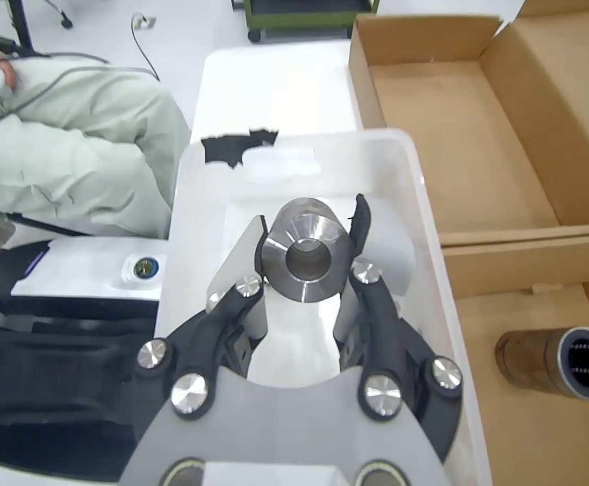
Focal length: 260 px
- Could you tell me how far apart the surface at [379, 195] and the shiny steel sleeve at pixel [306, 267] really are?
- Approx. 18.6 centimeters
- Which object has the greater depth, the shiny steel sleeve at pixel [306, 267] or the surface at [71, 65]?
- The surface at [71, 65]
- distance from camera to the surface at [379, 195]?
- Approx. 26.8 centimeters
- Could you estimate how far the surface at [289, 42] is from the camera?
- Approx. 126.3 centimeters
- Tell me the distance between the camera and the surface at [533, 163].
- Approx. 28.1 centimeters
